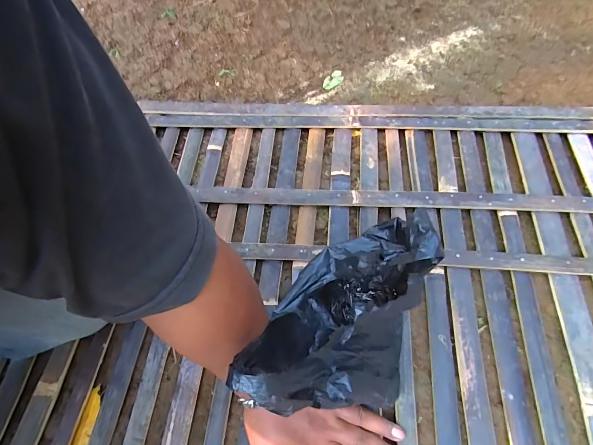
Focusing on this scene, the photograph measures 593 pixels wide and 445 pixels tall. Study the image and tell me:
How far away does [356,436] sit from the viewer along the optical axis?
37.9 cm

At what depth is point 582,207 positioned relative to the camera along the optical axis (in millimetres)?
494

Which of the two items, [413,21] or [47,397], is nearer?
[47,397]

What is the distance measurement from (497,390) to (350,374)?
0.225 meters

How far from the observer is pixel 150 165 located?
18.8 cm

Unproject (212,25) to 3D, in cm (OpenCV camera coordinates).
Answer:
(-20.4, -47.3, 82.8)

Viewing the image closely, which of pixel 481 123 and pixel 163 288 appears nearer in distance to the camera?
pixel 163 288

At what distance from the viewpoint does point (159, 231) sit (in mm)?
195

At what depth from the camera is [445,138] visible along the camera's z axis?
57.9 centimetres

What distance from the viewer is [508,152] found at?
1.875ft

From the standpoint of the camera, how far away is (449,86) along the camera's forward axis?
654 millimetres

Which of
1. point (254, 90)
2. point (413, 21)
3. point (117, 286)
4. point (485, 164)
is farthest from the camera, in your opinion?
point (413, 21)

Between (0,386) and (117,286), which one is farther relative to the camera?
(0,386)

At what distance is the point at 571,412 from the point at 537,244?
0.211m

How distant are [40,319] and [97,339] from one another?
11.8cm

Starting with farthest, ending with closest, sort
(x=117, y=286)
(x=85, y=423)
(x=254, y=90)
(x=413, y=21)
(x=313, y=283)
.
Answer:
1. (x=413, y=21)
2. (x=254, y=90)
3. (x=85, y=423)
4. (x=313, y=283)
5. (x=117, y=286)

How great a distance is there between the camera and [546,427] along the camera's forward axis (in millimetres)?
384

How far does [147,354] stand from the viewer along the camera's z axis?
459mm

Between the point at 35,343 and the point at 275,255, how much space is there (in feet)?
0.982

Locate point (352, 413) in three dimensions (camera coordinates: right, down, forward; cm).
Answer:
(6.4, 21.5, 38.8)

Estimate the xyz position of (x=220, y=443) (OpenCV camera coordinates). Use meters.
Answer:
(-0.089, 0.259, 0.403)

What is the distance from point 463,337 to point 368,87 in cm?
47.9

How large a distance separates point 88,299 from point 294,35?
74.7 centimetres
